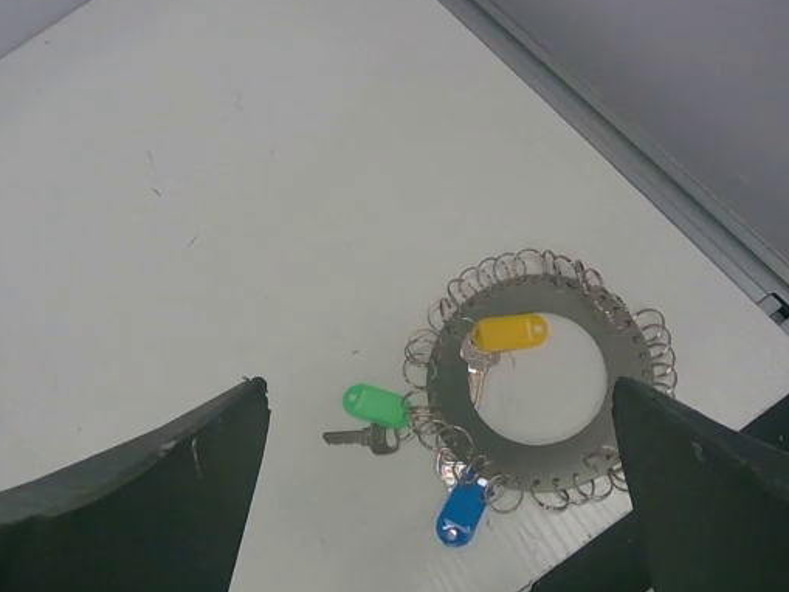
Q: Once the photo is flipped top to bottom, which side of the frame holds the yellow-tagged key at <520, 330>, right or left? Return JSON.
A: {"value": "right"}
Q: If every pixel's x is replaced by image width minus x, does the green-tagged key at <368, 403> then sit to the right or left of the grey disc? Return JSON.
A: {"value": "right"}
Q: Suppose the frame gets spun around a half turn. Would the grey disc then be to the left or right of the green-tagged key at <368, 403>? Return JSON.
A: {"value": "left"}
